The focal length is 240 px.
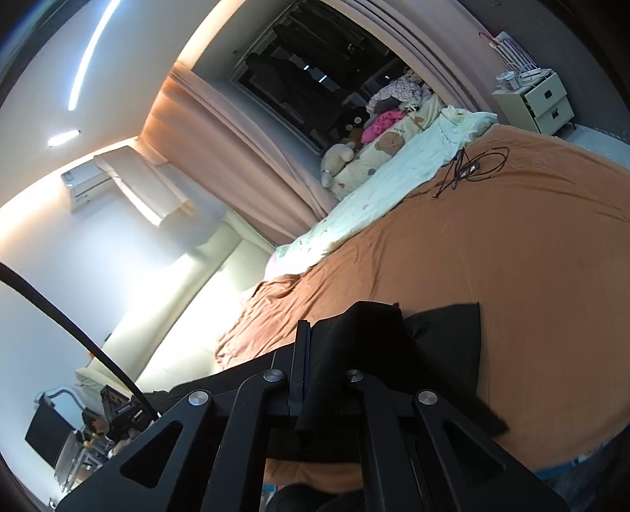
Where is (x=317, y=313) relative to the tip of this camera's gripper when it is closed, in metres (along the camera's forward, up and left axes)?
(0.682, -0.116, -0.016)

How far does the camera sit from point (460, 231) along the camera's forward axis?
0.48 meters

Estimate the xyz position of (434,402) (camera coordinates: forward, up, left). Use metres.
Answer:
(0.068, -0.046, -0.042)

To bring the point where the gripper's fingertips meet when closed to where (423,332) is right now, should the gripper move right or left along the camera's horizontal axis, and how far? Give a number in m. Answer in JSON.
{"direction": "right", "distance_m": 0.186}

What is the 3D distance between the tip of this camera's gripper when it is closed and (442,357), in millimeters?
282

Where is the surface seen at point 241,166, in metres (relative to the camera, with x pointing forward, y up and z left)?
(1.709, 0.766, 0.544)

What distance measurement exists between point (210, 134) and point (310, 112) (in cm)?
81.3

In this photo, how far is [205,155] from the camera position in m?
1.71

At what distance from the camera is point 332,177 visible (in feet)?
5.62

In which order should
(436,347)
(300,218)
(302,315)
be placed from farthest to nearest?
(300,218) > (302,315) > (436,347)

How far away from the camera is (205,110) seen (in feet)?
4.91

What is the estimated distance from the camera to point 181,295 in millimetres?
1324

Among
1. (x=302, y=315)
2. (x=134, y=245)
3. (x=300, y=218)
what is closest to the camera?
(x=302, y=315)

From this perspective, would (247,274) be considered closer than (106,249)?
No

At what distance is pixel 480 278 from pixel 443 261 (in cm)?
12.6

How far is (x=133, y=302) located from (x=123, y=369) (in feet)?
1.35

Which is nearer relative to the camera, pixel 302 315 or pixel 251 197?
pixel 302 315

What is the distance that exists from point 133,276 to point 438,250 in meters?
1.53

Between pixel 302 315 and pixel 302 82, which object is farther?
pixel 302 82

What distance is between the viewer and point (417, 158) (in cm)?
101.0

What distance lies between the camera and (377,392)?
77 millimetres

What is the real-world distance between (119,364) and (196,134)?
66.97 inches

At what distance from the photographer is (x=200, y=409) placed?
64mm

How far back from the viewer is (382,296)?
1.906 ft

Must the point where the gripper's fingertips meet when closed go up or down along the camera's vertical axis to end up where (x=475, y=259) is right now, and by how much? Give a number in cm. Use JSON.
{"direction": "up", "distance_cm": 5.1}

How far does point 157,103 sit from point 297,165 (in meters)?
1.42

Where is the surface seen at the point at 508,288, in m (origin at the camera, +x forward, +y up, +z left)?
(0.288, -0.032, -0.298)
